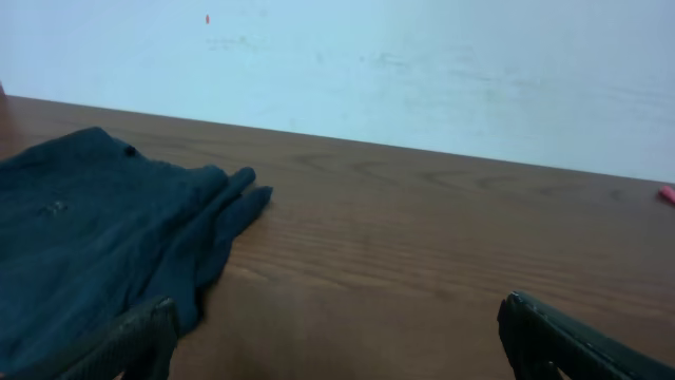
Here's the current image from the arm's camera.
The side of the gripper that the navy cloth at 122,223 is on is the left.
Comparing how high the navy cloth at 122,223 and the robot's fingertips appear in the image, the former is higher.
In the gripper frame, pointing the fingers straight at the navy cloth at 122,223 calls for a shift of 0.192m left and 0.087m down.
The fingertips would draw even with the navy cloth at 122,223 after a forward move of 0.187m.
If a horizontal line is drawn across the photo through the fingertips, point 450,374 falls below it.
